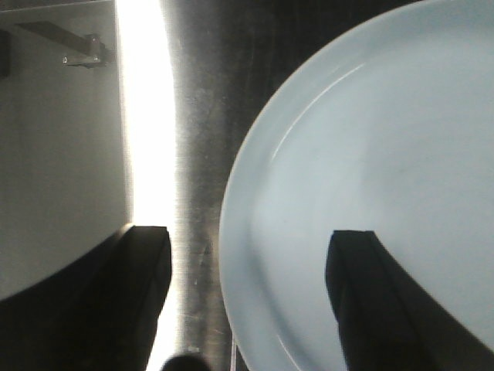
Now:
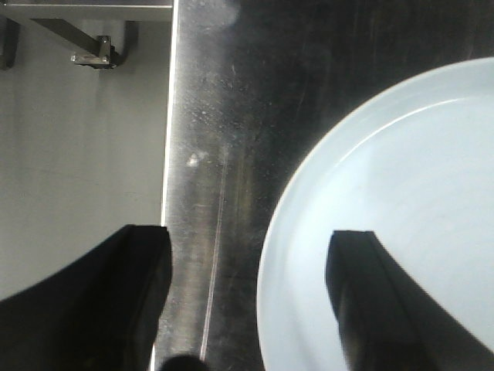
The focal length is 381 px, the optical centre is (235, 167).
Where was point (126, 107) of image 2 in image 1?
hidden
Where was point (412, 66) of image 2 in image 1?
[359, 20]
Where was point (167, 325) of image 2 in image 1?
hidden
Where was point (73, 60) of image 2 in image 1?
[65, 62]
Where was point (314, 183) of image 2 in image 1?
[269, 150]
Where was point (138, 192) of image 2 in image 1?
hidden
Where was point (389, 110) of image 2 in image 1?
[336, 67]
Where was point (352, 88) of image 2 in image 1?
[300, 49]
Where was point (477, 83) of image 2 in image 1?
[424, 29]
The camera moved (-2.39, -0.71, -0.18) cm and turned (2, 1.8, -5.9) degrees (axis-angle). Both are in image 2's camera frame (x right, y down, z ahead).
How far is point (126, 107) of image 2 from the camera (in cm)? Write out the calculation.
Same point in image 1: hidden, so can't triangulate
Depth by eye ≈ 108.9 cm
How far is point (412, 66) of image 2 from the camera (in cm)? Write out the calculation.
Same point in image 1: (359, 20)
Lens distortion: small
Corrected for the turn = (359, 20) rotated by (-2, -1.8, 5.9) degrees = (358, 49)
Shift in x = 358 - 412 = -54 px
Pixels from centre = 358 - 235 = 123 px
Depth = (focal length * move right - pixels from centre * move ahead) / shift = (381 * (-2.39) - 123 * (-0.18)) / (-54) = (-910.59 - (-22.14)) / (-54) = -888.45 / (-54) = 16.5 cm
